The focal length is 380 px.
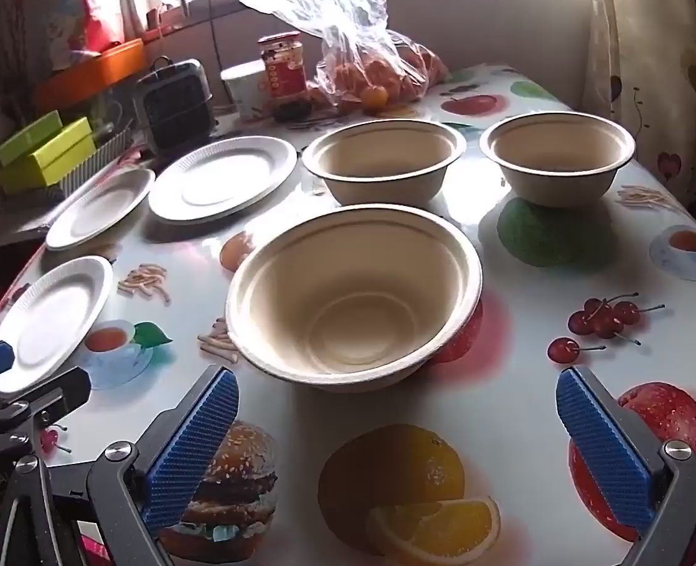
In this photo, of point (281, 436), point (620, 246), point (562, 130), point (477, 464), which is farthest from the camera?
point (562, 130)

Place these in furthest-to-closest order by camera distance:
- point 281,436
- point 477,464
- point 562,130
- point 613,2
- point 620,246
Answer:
1. point 613,2
2. point 562,130
3. point 620,246
4. point 281,436
5. point 477,464

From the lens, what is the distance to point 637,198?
0.25 metres

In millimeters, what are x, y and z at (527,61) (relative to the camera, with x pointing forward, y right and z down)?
(648, 371, -469)

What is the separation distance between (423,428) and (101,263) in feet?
1.06

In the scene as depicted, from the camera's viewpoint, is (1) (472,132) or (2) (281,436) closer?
(2) (281,436)

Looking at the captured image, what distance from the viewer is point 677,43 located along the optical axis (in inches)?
12.34

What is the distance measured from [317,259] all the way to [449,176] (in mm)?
174

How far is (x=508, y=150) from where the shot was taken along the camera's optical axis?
0.30m

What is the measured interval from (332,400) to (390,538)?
0.258 feet

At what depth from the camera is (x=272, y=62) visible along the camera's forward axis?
1.583 feet

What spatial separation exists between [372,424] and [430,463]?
3.5 cm

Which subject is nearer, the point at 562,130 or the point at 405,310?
the point at 405,310

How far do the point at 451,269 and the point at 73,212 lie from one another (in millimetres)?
520

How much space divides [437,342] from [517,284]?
107 millimetres

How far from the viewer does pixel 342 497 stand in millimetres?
154

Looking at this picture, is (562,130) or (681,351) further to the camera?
(562,130)

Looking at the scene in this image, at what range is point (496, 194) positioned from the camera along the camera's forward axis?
0.30 m

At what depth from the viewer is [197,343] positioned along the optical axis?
0.24 m

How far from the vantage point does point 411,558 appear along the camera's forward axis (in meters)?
0.13

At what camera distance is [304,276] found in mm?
240

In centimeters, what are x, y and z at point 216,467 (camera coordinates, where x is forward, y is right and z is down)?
(17.3, -7.0, 9.5)

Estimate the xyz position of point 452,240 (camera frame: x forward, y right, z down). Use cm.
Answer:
(20.2, 5.7, -2.3)
